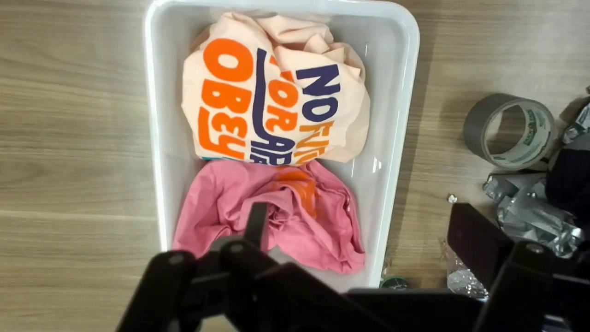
how far apart the duct tape roll seen at (x=507, y=131) and the surface at (x=120, y=310)
Roughly is fine. Don't use digits.
=> sixty-six centimetres
how far apart the surface at (x=403, y=97) and the pink cloth seen at (x=318, y=242)
Roughly is fine. Don't use digits.
=> twenty-three centimetres
how far apart the surface at (x=335, y=226) and the surface at (x=333, y=303)
Roughly is fine. Don't use digits.
=> forty-one centimetres
